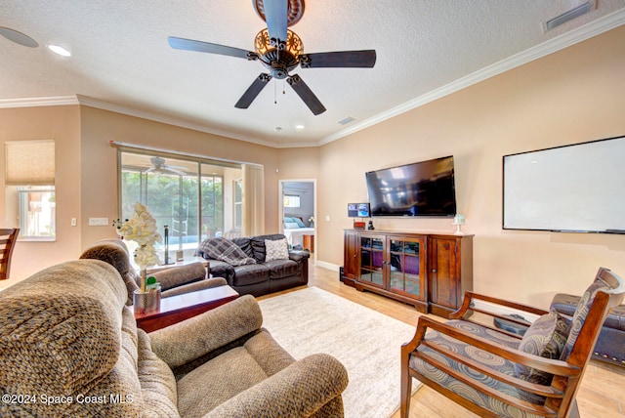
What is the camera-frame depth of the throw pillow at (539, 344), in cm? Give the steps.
Edge pixels: (554, 310), (527, 381)
Physical size parallel to the image plane ~ 34.3 cm
Apparent size = sqrt((554 - 527)**2 + (381 - 310)**2) = 76 px
Focal length ~ 230 px
Distance from the camera = focal length * physical size / apparent size = 230 * 34.3 / 76 = 103.8 cm
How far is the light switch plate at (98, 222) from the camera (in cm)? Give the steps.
Edge pixels: (88, 221), (109, 221)
Physical size parallel to the image plane ~ 30.9 cm
Apparent size = 109 - 88 = 21 px
Distance from the camera = focal length * physical size / apparent size = 230 * 30.9 / 21 = 338.4 cm
